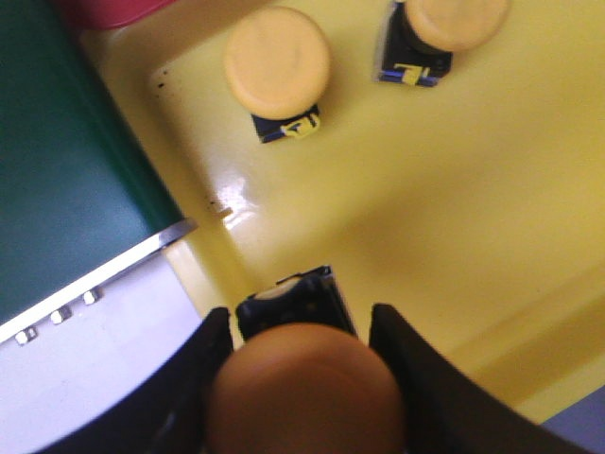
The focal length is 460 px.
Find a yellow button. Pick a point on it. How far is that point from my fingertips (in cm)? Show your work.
Where the fingertips would meet: pixel (311, 344), depth ~ 11.7 cm
Yellow button: pixel (276, 52), depth ~ 16.4 cm
Ahead = object depth - fingertip depth = 16.4 - 11.7 = 4.7 cm
Right of the fingertips ~ -1.1 cm
Down from the fingertips ~ -8.9 cm
Straight-line distance = sqrt(ahead**2 + right**2 + down**2) = sqrt(4.7**2 + (-1.1)**2 + (-8.9)**2) = 10.1 cm
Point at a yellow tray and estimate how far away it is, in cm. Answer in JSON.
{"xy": [450, 199], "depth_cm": 24.4}
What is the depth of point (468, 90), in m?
0.243
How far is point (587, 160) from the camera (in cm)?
24.6
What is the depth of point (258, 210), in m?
0.239
